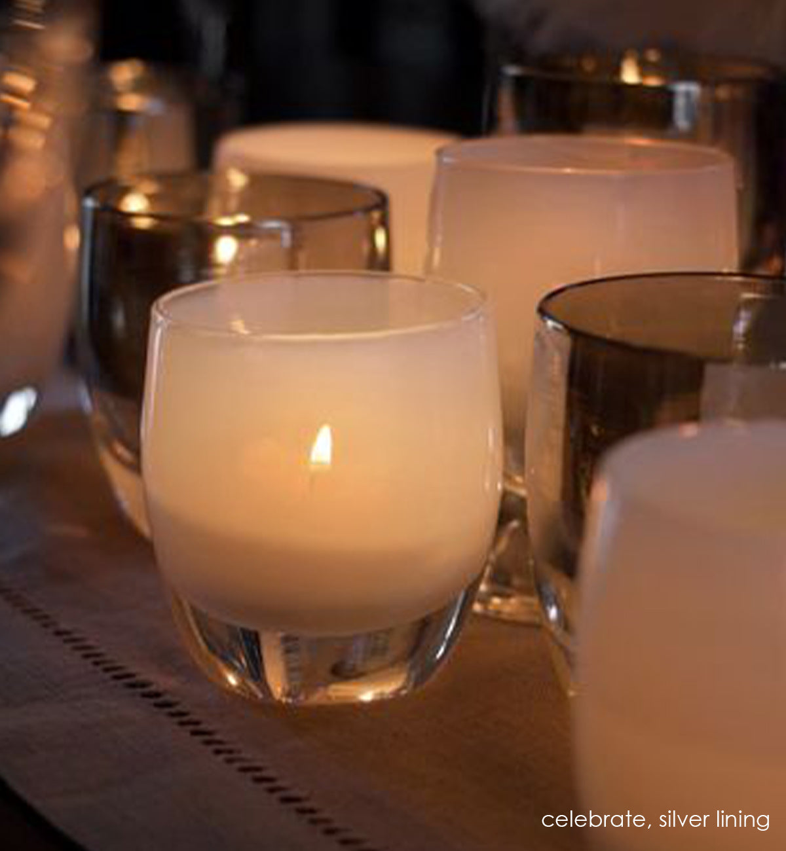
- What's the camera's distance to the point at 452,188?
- The point at 452,188 sits about 0.706 m away.
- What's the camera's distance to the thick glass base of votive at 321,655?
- The thick glass base of votive at 321,655 sits about 0.642 m away.
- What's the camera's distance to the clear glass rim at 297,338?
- The clear glass rim at 297,338 sits about 0.614 m away.
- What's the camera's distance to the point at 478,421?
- The point at 478,421 sits about 0.633 m away.
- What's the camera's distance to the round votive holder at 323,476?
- The round votive holder at 323,476 sits about 0.617 m away.
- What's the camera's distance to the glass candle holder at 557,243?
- The glass candle holder at 557,243 sits about 0.695 m away.
